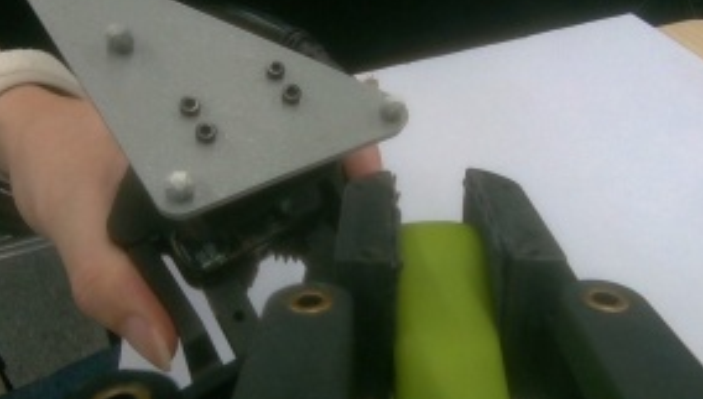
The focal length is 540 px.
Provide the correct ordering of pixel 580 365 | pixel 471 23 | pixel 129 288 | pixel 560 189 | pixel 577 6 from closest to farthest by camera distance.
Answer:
pixel 580 365, pixel 129 288, pixel 560 189, pixel 471 23, pixel 577 6

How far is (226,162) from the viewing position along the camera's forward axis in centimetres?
11.4

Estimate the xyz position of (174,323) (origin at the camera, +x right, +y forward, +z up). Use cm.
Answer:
(-4.9, 15.4, -3.4)

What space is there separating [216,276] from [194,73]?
6.5 cm

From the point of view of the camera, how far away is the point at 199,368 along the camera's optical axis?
15.1cm

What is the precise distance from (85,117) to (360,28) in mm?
841

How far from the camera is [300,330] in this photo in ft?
0.214

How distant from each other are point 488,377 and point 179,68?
0.089 meters

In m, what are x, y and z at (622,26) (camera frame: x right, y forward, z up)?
(0.275, 0.523, 0.176)

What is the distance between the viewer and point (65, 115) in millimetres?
199

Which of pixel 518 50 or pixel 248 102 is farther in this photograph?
pixel 518 50

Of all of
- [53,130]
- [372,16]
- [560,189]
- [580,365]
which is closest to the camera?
[580,365]

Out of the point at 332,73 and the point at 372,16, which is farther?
the point at 372,16

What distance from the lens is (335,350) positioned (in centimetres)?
6.2

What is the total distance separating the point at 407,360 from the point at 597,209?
1.034ft

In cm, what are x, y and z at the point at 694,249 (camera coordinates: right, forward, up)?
(20.8, 31.5, -3.0)

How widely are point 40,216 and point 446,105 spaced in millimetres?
351

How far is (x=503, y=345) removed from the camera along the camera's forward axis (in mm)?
79

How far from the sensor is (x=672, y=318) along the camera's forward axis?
28.3cm

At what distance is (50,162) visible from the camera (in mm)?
177

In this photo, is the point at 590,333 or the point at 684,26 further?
the point at 684,26

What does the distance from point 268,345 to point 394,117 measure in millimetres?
74

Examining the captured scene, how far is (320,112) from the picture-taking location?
0.400ft
